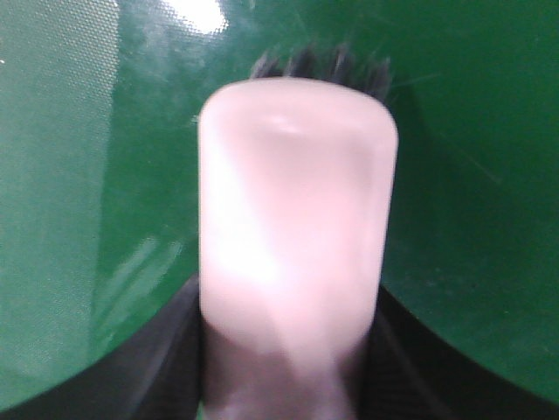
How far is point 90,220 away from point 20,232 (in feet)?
0.104

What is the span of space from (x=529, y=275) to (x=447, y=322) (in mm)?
37

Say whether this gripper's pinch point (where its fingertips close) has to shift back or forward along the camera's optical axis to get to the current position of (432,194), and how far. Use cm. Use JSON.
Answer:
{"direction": "forward", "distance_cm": 4.3}

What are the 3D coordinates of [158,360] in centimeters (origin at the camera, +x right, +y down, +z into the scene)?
(-2.2, 3.0, 7.9)

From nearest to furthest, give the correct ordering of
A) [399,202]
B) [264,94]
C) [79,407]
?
[79,407] < [264,94] < [399,202]

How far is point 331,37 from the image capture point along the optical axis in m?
0.142

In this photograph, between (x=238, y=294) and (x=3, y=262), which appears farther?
(x=3, y=262)

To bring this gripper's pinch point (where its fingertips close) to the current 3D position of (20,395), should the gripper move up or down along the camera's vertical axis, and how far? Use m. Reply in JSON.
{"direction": "down", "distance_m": 0.069}

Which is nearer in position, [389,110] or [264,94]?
[264,94]

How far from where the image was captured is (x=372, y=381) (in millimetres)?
105

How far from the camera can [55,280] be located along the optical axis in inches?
7.45

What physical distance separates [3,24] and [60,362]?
0.150 m

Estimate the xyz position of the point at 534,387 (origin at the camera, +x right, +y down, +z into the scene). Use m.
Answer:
(0.112, 0.084, 0.193)

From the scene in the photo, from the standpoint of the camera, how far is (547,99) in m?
0.148

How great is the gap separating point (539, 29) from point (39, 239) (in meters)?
0.201

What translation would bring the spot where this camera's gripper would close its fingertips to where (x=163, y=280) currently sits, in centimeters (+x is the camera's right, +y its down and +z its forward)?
(-5.0, 0.6, 6.5)

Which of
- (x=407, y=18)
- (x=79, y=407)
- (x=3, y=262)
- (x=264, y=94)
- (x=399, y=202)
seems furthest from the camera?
(x=3, y=262)

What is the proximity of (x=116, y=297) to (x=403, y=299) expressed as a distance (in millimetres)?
124

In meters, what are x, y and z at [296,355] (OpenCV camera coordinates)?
(0.004, 0.036, 0.099)

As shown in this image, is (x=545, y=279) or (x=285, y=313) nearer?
(x=285, y=313)

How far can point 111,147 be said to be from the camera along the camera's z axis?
16.4cm

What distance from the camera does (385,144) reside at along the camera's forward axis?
93mm

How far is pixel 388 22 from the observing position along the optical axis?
5.61 inches

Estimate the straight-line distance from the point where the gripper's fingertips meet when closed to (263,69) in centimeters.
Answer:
7.6

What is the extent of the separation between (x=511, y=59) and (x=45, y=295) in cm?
20.7

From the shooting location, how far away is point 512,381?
0.630ft

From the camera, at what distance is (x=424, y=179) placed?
0.529 ft
